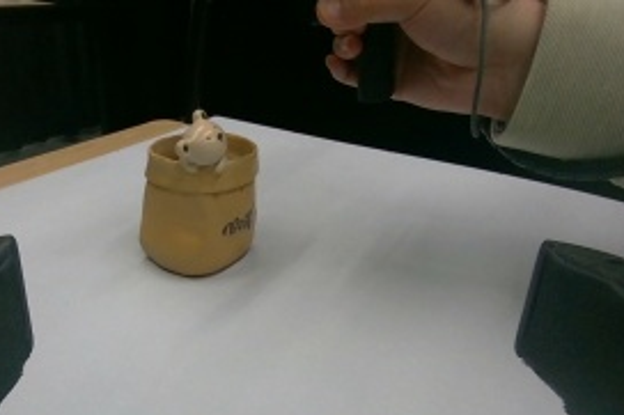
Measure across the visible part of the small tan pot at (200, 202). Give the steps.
Actual span ≈ 7.4 cm
Edges: (144, 201), (254, 206)
Apparent span = √((254 − 144)² + (206 − 201)²) = 110 px
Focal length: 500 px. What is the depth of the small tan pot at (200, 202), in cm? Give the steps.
Depth = focal length × actual span ÷ apparent span = 500 × 7.4 ÷ 110 = 33.6 cm
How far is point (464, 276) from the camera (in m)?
0.362
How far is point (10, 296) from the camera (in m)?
0.082
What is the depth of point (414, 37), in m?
0.288
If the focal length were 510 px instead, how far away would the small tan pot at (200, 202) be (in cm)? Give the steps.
Depth = focal length × actual span ÷ apparent span = 510 × 7.4 ÷ 110 = 34.3 cm
